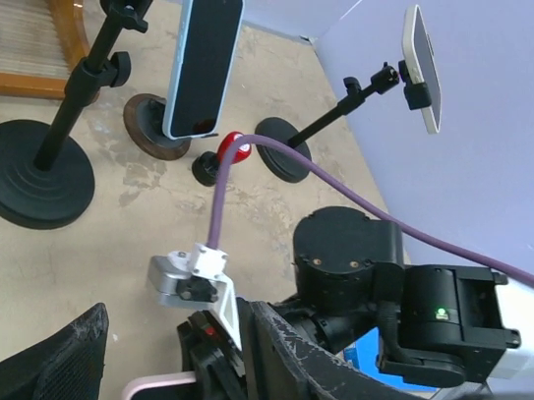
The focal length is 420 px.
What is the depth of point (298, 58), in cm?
83.4
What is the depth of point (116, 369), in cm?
38.2
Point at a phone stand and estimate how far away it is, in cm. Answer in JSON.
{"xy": [145, 105], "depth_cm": 51.3}
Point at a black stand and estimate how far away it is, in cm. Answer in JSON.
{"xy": [31, 172], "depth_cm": 38.2}
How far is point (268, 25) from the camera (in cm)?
83.7
